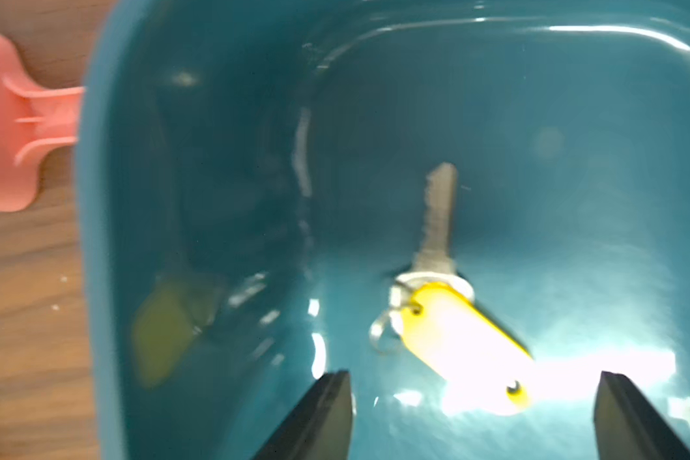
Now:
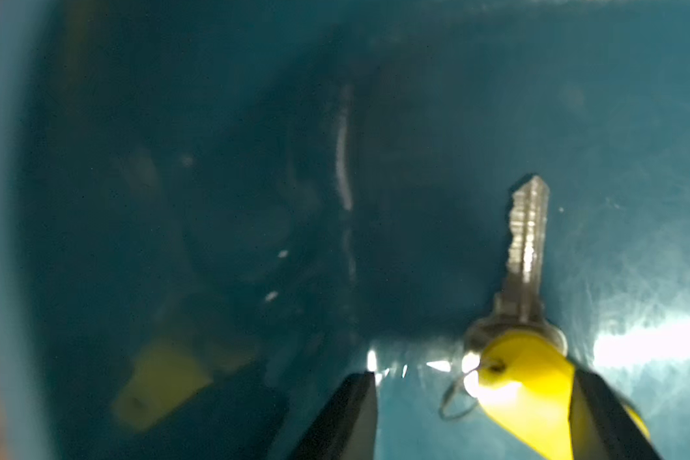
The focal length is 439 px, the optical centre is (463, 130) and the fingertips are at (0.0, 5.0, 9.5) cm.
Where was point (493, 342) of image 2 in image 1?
[414, 291]
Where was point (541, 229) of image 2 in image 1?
[452, 204]
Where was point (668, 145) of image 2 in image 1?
[540, 141]
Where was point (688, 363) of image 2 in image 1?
[563, 308]
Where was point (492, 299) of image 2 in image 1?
[412, 257]
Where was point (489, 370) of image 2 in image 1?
[410, 313]
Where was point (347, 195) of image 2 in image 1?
[303, 175]
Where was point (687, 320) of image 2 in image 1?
[558, 273]
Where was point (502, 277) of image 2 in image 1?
[420, 240]
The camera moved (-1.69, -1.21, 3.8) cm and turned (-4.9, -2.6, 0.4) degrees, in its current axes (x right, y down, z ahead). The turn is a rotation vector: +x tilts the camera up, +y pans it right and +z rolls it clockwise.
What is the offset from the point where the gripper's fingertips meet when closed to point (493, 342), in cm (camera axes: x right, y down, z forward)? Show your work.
Same point in image 1: (414, 291)
Lens distortion: small
Corrected for the turn = (414, 291) rotated by (4.9, 2.6, -0.4) degrees = (436, 249)
Disparity in y = 249 − 342 = -93 px
Pixels from centre = 249 − 130 = 119 px
Depth = (focal length × move down − pixels from centre × move ahead) ÷ disparity = (439 × (-1.21) − 119 × 3.8) ÷ (-93) = (-531.19 − 452.2) ÷ (-93) = -983.39 ÷ (-93) = 10.6 cm
Right of the camera ≈ 0.7 cm
Down from the camera ≈ 4.8 cm
Offset = (right, down, depth) − fingertips = (0.7, 4.8, 10.6) − (0.0, 5.0, 9.5) = (0.7, -0.2, 1.1) cm
Would closing now pinch that exact spot? maybe
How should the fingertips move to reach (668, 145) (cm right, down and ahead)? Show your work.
Same point in image 1: (540, 141)
Lens distortion: small
Corrected for the turn = (540, 141) rotated by (4.9, 2.6, -0.4) degrees = (561, 103)
Disparity in x = 561 − 668 = -107 px
Pixels from centre = 561 − 463 = 98 px
Depth = (focal length × move right − pixels from centre × move ahead) ÷ disparity = (439 × (-1.69) − 98 × 3.8) ÷ (-107) = (-741.91 − 372.4) ÷ (-107) = -1114.31 ÷ (-107) = 10.4 cm
Right of the camera = (x − centre x) × depth ÷ focal length = (668 − 463) × 10.4 ÷ 439 = 4.9 cm
Down from the camera = (y − centre y) × depth ÷ focal length = (145 − 130) × 10.4 ÷ 439 = 0.4 cm
Offset = (right, down, depth) − fingertips = (4.9, 0.4, 10.4) − (0.0, 5.0, 9.5) = (4.9, -4.6, 0.9) cm
Would closing now pinch that exact spot? no
